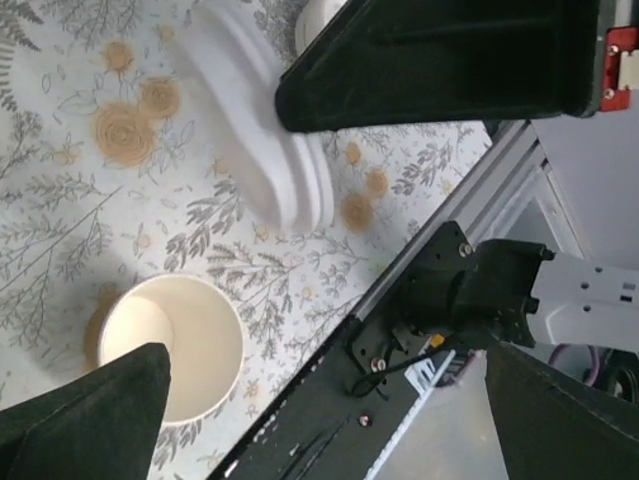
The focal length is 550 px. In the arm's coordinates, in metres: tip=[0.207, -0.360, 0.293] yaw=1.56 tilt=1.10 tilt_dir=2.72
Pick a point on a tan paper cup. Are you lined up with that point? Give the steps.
Tan paper cup: at (175, 311)
Going straight down, the gripper lands at: (74, 333)
Offset right in the image ≈ 0.060 m
Offset up in the image ≈ 0.016 m
Image right, in the arm's axes = (cos(yaw), sin(yaw)) = (cos(1.56), sin(1.56)) = (0.011, 1.000)
Image up, in the arm's axes = (-sin(yaw), cos(yaw)) = (-1.000, 0.011)
Move = offset right × image right + offset up × image up = 0.060 × (0.011, 1.000) + 0.016 × (-1.000, 0.011) = (-0.015, 0.060) m
Target = tip + move = (0.207, -0.360) + (-0.015, 0.060) = (0.192, -0.300) m
Distance to move = √((-0.015)² + 0.060²) = 0.062 m
Lined up (within 0.02 m)? 0.062 ≥ 0.02, so no
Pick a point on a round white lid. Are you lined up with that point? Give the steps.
Round white lid: at (228, 66)
Going straight down, the gripper lands at: (74, 333)
Offset right in the image ≈ -0.021 m, ignoring height (the point only appears right of the landing spot because of the viewpoint)
Offset up in the image ≈ 0.083 m
Image right, in the arm's axes = (cos(yaw), sin(yaw)) = (cos(1.56), sin(1.56)) = (0.011, 1.000)
Image up, in the arm's axes = (-sin(yaw), cos(yaw)) = (-1.000, 0.011)
Move = offset right × image right + offset up × image up = -0.021 × (0.011, 1.000) + 0.083 × (-1.000, 0.011) = (-0.083, -0.020) m
Target = tip + move = (0.207, -0.360) + (-0.083, -0.020) = (0.124, -0.380) m
Distance to move = √((-0.083)² + (-0.020)²) = 0.085 m
Lined up (within 0.02 m)? 0.085 ≥ 0.02, so no
